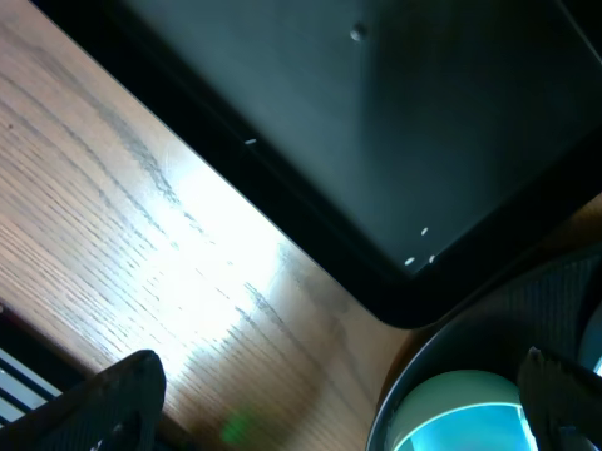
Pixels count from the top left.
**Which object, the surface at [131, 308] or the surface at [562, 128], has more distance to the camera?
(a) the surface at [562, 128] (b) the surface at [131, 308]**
(b) the surface at [131, 308]

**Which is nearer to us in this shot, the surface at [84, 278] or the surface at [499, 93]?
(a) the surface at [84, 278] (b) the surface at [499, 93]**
(b) the surface at [499, 93]

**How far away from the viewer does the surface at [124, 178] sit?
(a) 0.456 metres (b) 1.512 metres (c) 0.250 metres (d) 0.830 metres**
(c) 0.250 metres

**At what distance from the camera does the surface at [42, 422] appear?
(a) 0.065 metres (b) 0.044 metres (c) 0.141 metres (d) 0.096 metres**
(a) 0.065 metres

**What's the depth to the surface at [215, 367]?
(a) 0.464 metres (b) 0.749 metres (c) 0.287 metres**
(c) 0.287 metres

